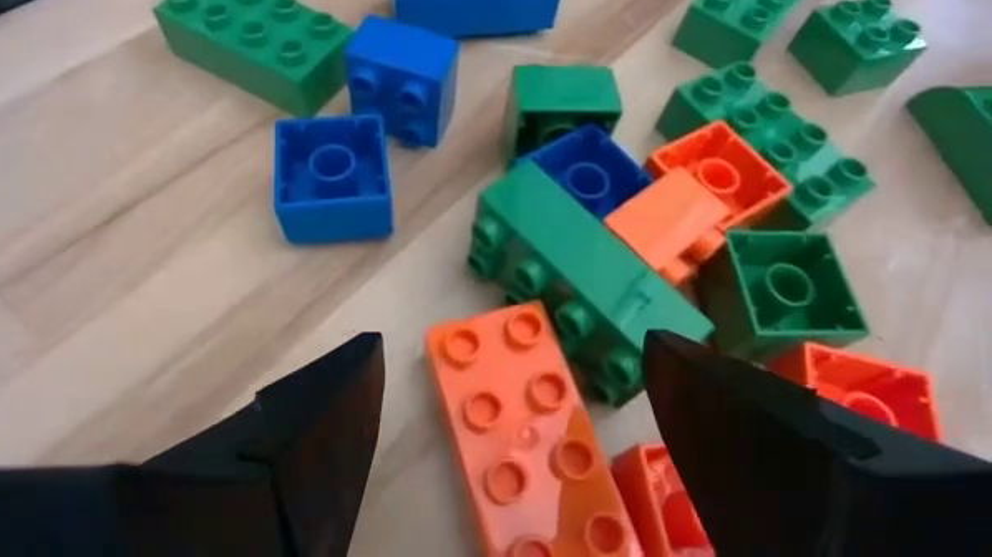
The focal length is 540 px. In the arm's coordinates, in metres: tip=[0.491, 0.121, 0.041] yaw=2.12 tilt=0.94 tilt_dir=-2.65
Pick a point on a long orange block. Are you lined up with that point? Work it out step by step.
Long orange block: at (521, 425)
Spot straight below the gripper: (503, 384)
Offset right in the picture: about 0.005 m
Offset up in the picture: about -0.009 m
Picture right, in the arm's axes = (cos(yaw), sin(yaw)) = (cos(2.12), sin(2.12)) = (-0.522, 0.853)
Picture up, in the arm's axes = (-sin(yaw), cos(yaw)) = (-0.853, -0.522)
Move = offset right * picture right + offset up * picture up = 0.005 * (-0.522, 0.853) + (-0.009) * (-0.853, -0.522) = (0.005, 0.009) m
New position = tip + move = (0.491, 0.121) + (0.005, 0.009) = (0.496, 0.130) m
Length of the move = sqrt(0.005^2 + 0.009^2) = 0.010 m
Lined up (within 0.02 m)? 0.010 < 0.02, so yes
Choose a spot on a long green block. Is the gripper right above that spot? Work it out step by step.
Long green block: at (584, 292)
Spot straight below the gripper: (503, 384)
Offset right in the picture: about 0.020 m
Offset up in the picture: about 0.021 m
Picture right, in the arm's axes = (cos(yaw), sin(yaw)) = (cos(2.12), sin(2.12)) = (-0.522, 0.853)
Picture up, in the arm's axes = (-sin(yaw), cos(yaw)) = (-0.853, -0.522)
Move = offset right * picture right + offset up * picture up = 0.020 * (-0.522, 0.853) + 0.021 * (-0.853, -0.522) = (-0.028, 0.006) m
New position = tip + move = (0.491, 0.121) + (-0.028, 0.006) = (0.463, 0.127) m
Length of the move = sqrt((-0.028)^2 + 0.006^2) = 0.029 m
Lined up (within 0.02 m)? 0.029 >= 0.02, so no
